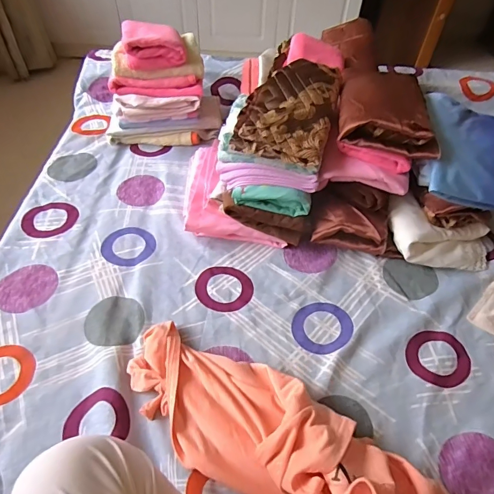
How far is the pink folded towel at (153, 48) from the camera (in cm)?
80.8
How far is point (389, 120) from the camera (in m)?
0.630
